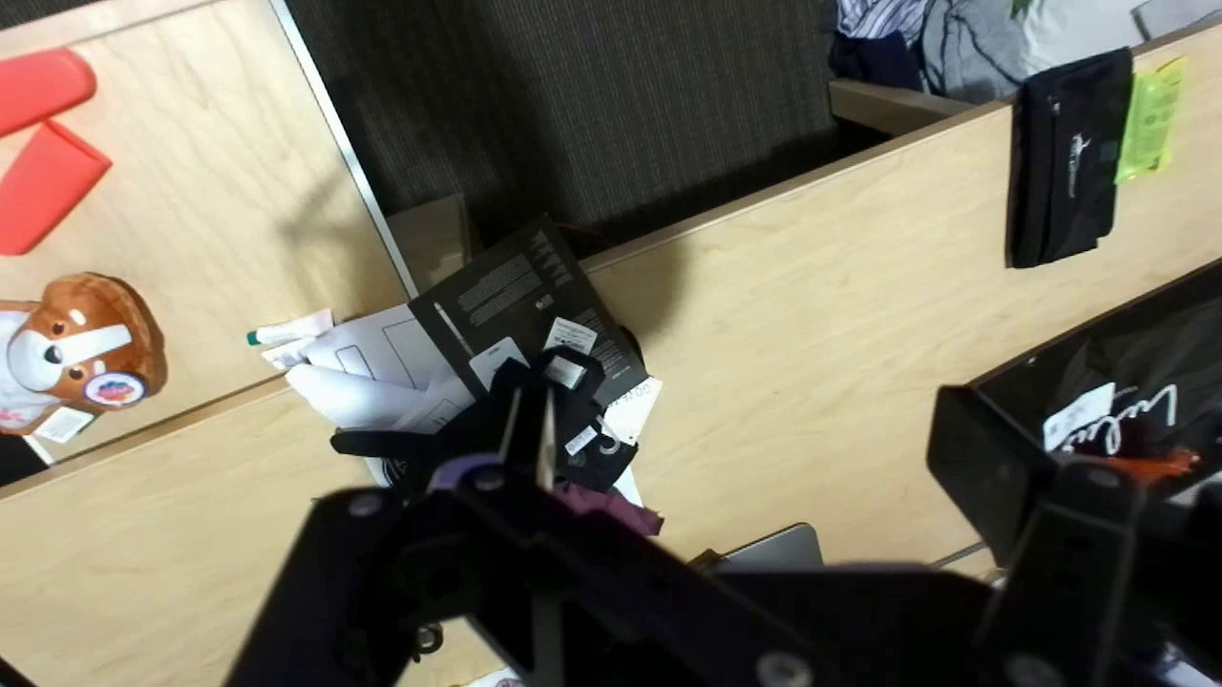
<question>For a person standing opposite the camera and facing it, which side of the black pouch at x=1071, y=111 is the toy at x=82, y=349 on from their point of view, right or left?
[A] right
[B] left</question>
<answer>A</answer>
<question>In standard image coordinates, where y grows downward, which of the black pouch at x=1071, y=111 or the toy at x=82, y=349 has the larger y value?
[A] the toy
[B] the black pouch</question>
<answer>A</answer>
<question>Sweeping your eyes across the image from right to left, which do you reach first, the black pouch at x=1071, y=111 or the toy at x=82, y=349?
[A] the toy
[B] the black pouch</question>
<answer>B</answer>
